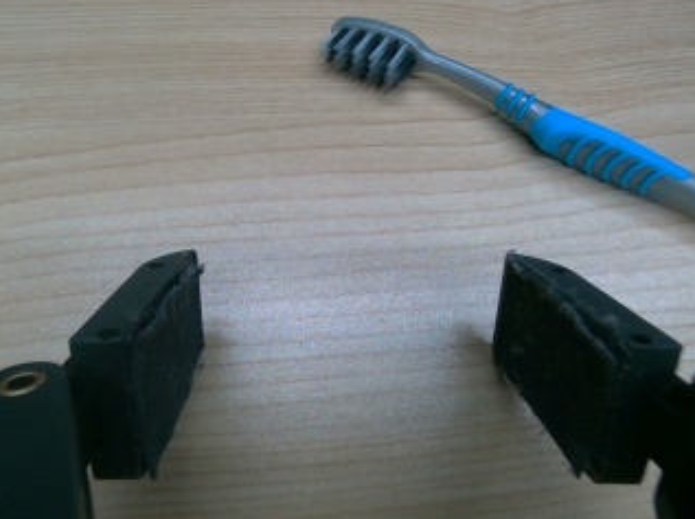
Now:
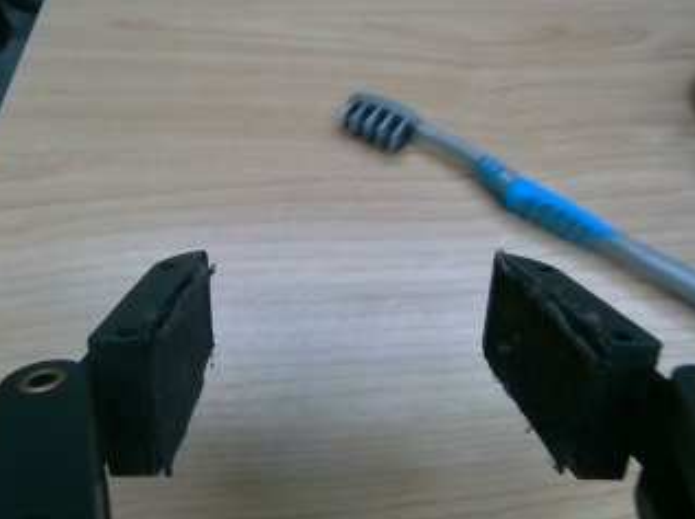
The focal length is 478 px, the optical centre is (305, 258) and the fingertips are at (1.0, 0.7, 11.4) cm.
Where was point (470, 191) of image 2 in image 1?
[492, 133]
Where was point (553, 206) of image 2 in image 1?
[600, 146]
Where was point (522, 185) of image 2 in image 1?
[559, 120]
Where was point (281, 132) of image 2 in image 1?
[251, 70]
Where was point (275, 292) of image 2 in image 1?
[238, 267]
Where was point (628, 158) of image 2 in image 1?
[692, 86]
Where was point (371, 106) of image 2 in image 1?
[361, 31]
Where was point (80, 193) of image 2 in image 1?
out of view
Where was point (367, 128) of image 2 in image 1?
[356, 57]
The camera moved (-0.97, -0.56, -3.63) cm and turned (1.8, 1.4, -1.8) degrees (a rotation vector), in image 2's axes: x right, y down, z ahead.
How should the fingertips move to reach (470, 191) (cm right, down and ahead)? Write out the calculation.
Match in image 1: (492, 133)
Lens distortion: small
With the camera's turn undone = (492, 133) rotated by (-1.8, -1.4, 1.8) degrees = (481, 156)
Shift in y = 156 - 191 = -35 px
Pixels from centre = 156 - 258 = -102 px
Depth = (focal length * move down - pixels from centre * move ahead) / shift = (478 * (-0.56) - (-102) * (-3.63)) / (-35) = (-267.68 - 370.26) / (-35) = -637.94 / (-35) = 18.2 cm
Right of the camera = (x - centre x) * depth / focal length = (470 - 305) * 18.2 / 478 = 6.3 cm
Down from the camera = (y - centre y) * depth / focal length = (191 - 258) * 18.2 / 478 = -2.6 cm
From the fingertips = (right, down, depth) - fingertips = (6.3, -2.6, 18.2) - (1.0, 0.7, 11.4) = (5.3, -3.3, 6.8) cm
If I closed now, would that point be between the fingertips? no
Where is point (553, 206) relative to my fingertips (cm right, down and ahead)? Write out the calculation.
Match in image 1: (600, 146)
Lens distortion: small
With the camera's turn undone = (600, 146) rotated by (-1.8, -1.4, 1.8) degrees = (585, 172)
Shift in y = 172 - 206 = -34 px
Pixels from centre = 172 - 258 = -86 px
Depth = (focal length * move down - pixels from centre * move ahead) / shift = (478 * (-0.56) - (-86) * (-3.63)) / (-34) = (-267.68 - 312.18) / (-34) = -579.86 / (-34) = 17.1 cm
Right of the camera = (x - centre x) * depth / focal length = (553 - 305) * 17.1 / 478 = 8.9 cm
Down from the camera = (y - centre y) * depth / focal length = (206 - 258) * 17.1 / 478 = -1.9 cm
From the fingertips = (right, down, depth) - fingertips = (8.9, -1.9, 17.1) - (1.0, 0.7, 11.4) = (7.9, -2.6, 5.7) cm
If I closed now, would that point be between the fingertips? no
